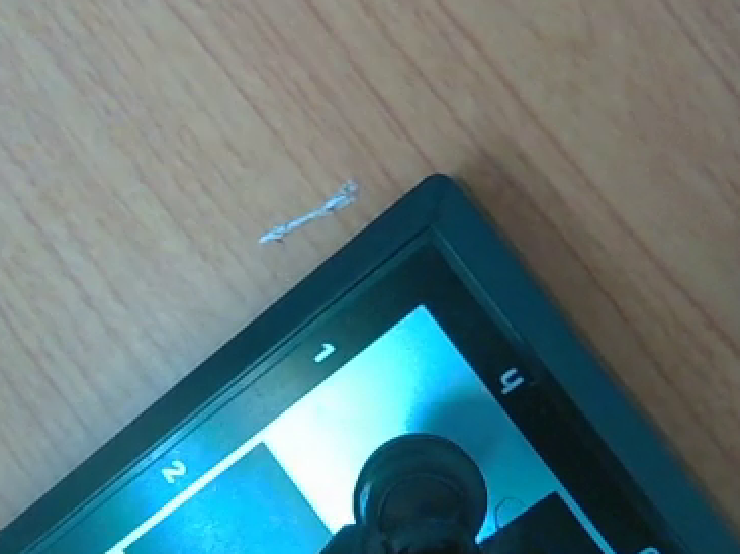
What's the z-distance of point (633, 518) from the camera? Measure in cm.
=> 10.8 centimetres.
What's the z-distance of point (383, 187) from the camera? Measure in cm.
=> 13.2 centimetres.
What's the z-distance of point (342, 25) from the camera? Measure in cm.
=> 13.2 centimetres.
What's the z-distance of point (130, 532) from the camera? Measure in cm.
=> 13.0 centimetres.
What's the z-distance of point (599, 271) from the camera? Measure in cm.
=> 12.4 centimetres.
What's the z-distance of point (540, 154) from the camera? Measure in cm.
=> 12.5 centimetres.
